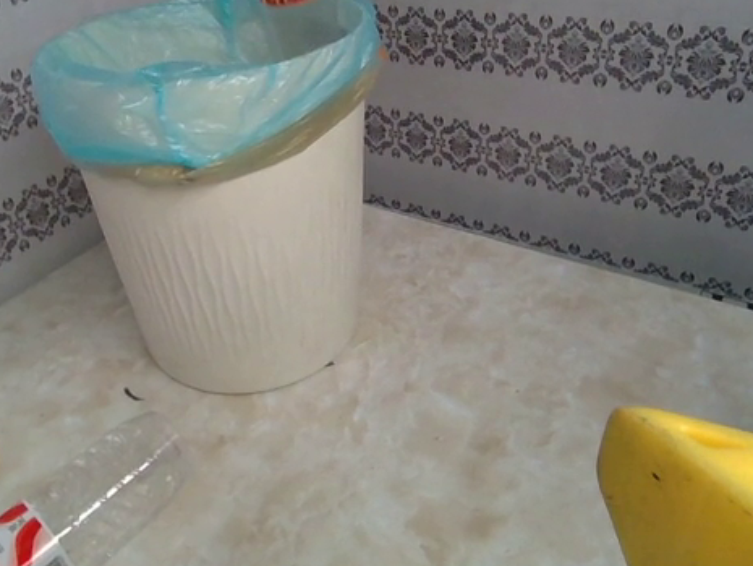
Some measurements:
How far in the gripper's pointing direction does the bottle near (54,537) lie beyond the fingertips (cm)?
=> Around 19.6 cm forward.
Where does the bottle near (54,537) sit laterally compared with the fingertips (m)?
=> About 0.152 m left.
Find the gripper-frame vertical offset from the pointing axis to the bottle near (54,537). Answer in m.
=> You'd move 0.294 m down.
